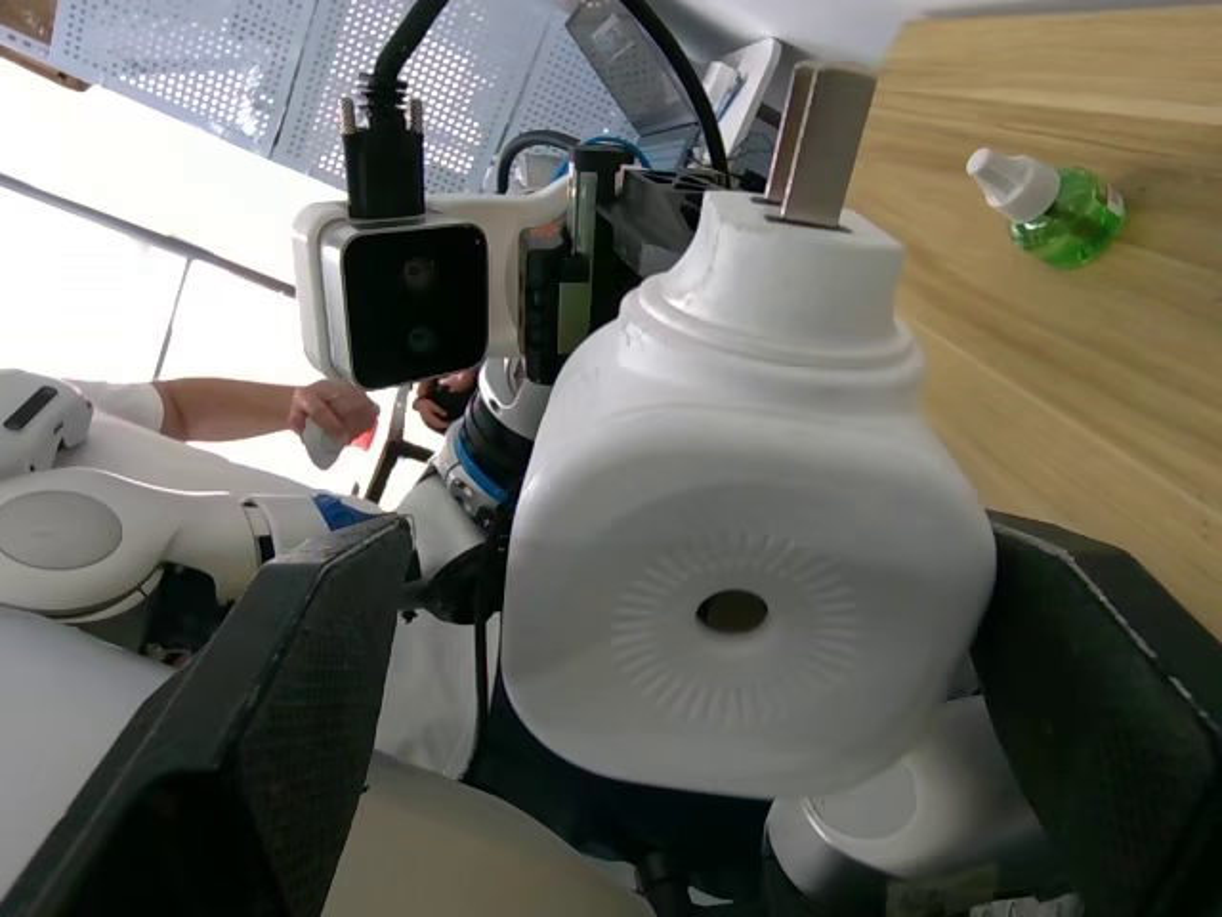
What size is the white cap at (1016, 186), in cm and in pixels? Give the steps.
True size ≈ 4.4 cm
Opposite edges: (968, 162), (1050, 203)
Size in the image = √((1050 - 968)² + (203 - 162)²) = 92 px
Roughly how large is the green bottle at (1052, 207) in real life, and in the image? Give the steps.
True size ≈ 8.1 cm
Opposite edges: (970, 158), (1111, 243)
Size in the image = √((1111 - 970)² + (243 - 158)²) = 165 px
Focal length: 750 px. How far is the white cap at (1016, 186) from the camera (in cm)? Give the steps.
Distance from the camera = focal length × true size / size in the image = 750 × 4.4 / 92 = 35.9 cm
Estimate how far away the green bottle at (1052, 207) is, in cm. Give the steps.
Distance from the camera = focal length × true size / size in the image = 750 × 8.1 / 165 = 36.8 cm
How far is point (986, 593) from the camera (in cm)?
8.3
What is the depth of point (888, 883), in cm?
34.9
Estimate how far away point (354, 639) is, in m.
0.081
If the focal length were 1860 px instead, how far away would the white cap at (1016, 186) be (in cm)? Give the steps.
Distance from the camera = focal length × true size / size in the image = 1860 × 4.4 / 92 = 89.0 cm
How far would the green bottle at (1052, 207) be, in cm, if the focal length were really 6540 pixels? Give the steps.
Distance from the camera = focal length × true size / size in the image = 6540 × 8.1 / 165 = 321.1 cm
